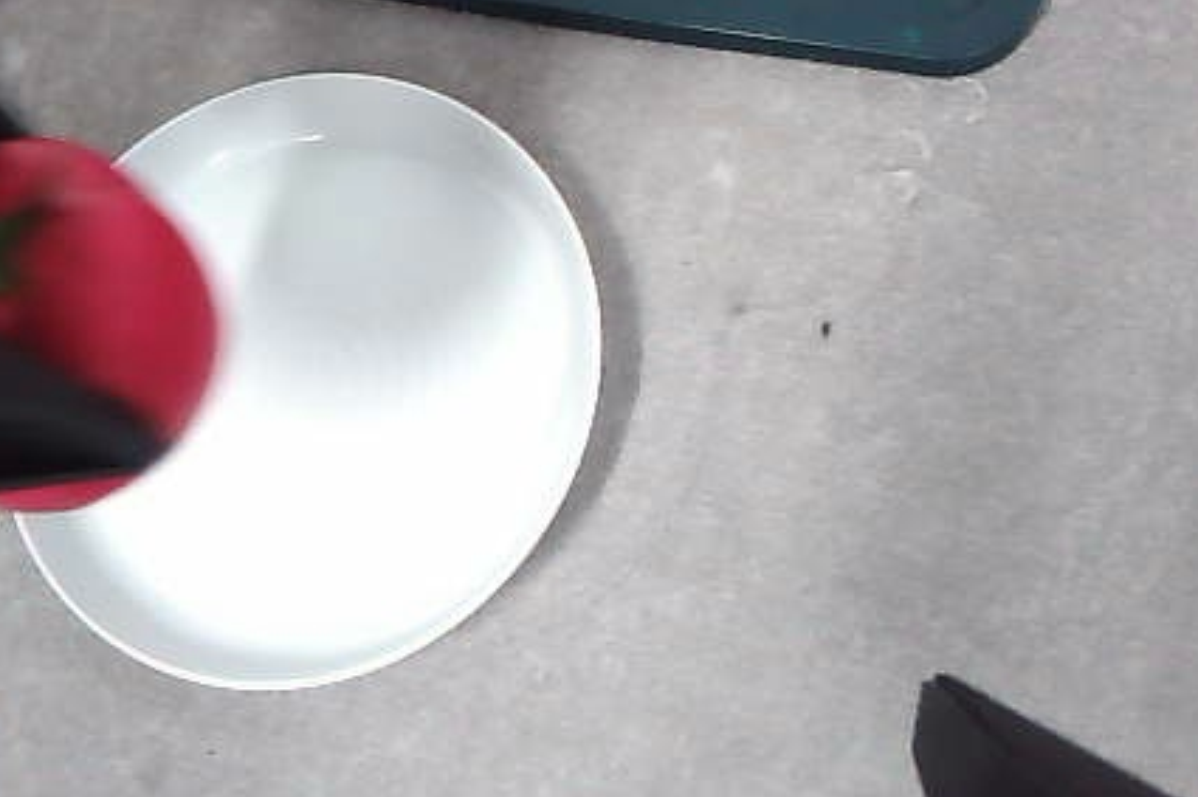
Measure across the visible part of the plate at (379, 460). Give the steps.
Actual size ~ 18.2 cm
Edges: (244, 689), (415, 85)
Size in pixels = sqrt((415 - 244)**2 + (689 - 85)**2) = 628 px
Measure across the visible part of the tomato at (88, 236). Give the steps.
Actual size ~ 4.2 cm
Edges: (6, 340), (133, 181)
Size in pixels = sqrt((133 - 6)**2 + (340 - 181)**2) = 203 px
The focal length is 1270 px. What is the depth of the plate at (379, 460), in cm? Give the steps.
Distance from the camera = focal length * actual size / size in pixels = 1270 * 18.2 / 628 = 36.8 cm
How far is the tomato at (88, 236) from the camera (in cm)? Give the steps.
Distance from the camera = focal length * actual size / size in pixels = 1270 * 4.2 / 203 = 26.3 cm
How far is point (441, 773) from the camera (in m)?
0.34
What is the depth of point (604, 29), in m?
0.39
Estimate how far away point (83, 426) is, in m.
0.24
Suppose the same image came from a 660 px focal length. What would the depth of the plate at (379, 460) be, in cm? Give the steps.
Distance from the camera = focal length * actual size / size in pixels = 660 * 18.2 / 628 = 19.1 cm
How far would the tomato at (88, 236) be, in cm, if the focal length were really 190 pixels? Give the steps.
Distance from the camera = focal length * actual size / size in pixels = 190 * 4.2 / 203 = 3.9 cm
